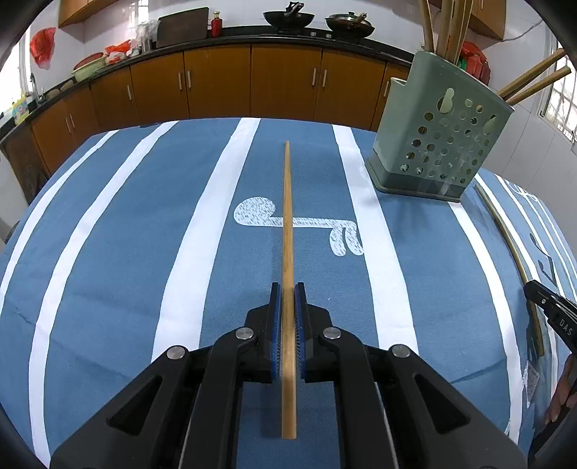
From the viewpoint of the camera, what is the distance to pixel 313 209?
0.178 m

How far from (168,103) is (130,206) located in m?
1.290

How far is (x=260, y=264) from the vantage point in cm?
14.2

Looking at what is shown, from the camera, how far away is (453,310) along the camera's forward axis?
12.5 centimetres

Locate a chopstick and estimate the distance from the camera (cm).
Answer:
(287, 231), 15.5 cm

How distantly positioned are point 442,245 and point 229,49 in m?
1.266

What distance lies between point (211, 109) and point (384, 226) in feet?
4.272

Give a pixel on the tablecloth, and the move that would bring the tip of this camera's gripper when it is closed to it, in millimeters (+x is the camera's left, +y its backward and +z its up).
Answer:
(108, 252), offset (141, -2, 20)

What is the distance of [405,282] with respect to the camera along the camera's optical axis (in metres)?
0.140

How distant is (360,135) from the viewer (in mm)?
280

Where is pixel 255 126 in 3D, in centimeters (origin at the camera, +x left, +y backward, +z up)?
(4.3, -26.9, 14.2)

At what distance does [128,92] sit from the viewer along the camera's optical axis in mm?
902

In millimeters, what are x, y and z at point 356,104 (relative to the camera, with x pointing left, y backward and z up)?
(-407, -1120, 771)

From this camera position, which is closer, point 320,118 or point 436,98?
point 436,98

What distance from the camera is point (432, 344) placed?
110 millimetres

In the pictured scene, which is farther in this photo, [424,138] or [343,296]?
[424,138]

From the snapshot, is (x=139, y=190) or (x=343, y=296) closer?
(x=343, y=296)

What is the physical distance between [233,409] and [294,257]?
4.32 inches

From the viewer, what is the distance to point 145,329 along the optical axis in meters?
0.104
